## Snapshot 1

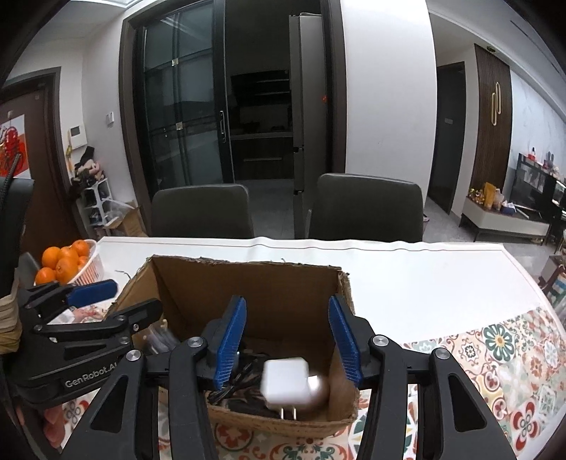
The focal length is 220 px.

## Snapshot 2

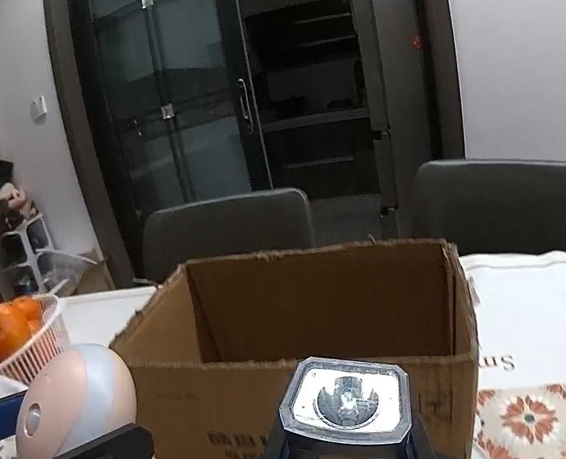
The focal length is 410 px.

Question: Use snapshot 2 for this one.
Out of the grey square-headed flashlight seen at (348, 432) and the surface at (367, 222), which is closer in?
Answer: grey square-headed flashlight seen at (348, 432)

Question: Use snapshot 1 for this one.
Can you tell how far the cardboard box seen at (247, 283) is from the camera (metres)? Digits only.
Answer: 0.23

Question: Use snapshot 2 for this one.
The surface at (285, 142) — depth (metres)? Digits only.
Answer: 3.41

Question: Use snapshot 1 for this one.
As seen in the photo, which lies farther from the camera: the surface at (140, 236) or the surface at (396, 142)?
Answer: surface at (140, 236)

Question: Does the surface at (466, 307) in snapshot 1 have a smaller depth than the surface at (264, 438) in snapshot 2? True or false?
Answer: false

